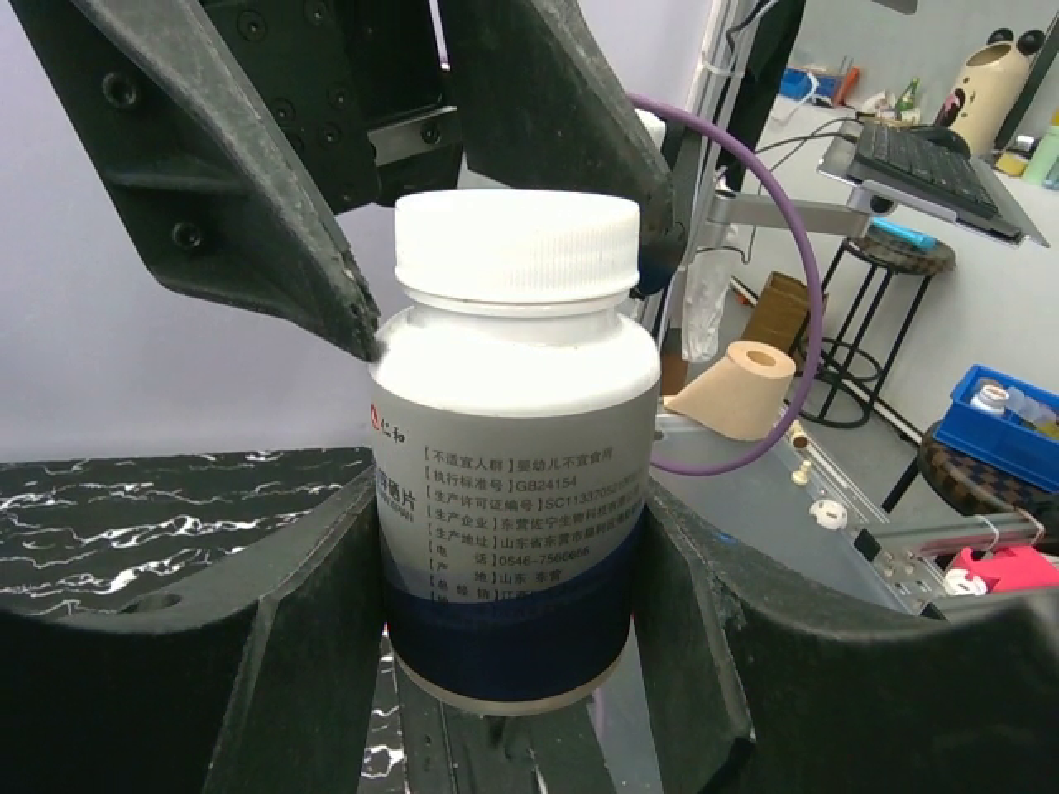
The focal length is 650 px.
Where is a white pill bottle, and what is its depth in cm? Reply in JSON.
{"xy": [517, 384], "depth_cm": 9.2}
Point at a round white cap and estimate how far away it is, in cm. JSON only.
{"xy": [487, 247], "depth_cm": 8.9}
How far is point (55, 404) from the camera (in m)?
0.69
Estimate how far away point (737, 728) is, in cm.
7.1
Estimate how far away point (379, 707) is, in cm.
52.0
